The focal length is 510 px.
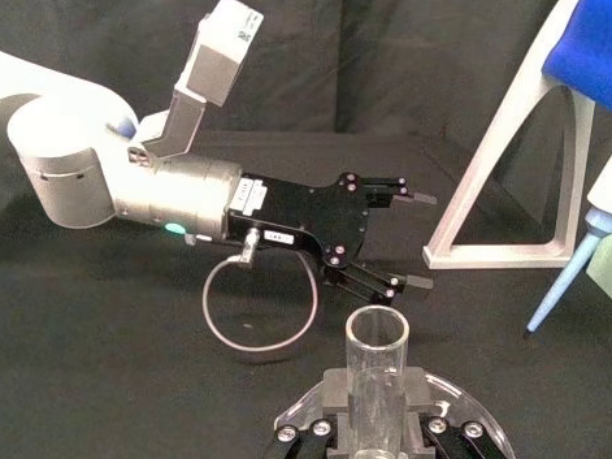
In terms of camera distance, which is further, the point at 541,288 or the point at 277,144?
the point at 277,144

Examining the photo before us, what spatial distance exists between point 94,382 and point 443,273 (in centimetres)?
32.8

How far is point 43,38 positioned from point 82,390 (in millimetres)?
535

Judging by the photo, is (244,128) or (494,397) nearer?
(494,397)

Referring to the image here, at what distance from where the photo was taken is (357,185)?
1.268 feet

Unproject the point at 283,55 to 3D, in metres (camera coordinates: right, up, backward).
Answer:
(-0.031, 0.251, -0.735)

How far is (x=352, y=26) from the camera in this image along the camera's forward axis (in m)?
0.74

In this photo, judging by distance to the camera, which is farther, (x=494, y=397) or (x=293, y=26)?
(x=293, y=26)

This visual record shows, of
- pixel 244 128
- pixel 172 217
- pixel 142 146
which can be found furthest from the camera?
pixel 244 128

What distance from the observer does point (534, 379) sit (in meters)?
0.41

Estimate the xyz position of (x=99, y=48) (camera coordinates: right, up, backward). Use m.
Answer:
(-0.283, 0.248, -0.711)

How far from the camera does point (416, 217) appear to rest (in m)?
0.60

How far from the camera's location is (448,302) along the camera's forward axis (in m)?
0.48

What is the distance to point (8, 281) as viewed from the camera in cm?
45.8

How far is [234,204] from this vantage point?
0.36 metres

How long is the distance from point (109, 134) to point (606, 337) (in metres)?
0.45

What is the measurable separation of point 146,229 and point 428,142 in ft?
1.53

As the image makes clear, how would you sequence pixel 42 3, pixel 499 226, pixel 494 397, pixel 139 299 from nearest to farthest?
pixel 494 397
pixel 139 299
pixel 499 226
pixel 42 3

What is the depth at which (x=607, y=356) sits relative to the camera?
428 millimetres

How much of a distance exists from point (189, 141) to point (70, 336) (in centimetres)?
19.8

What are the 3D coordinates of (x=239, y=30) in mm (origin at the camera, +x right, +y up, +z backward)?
(-33, 101, -259)

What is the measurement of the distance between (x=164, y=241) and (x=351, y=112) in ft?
1.36

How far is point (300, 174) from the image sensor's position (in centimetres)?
68.4
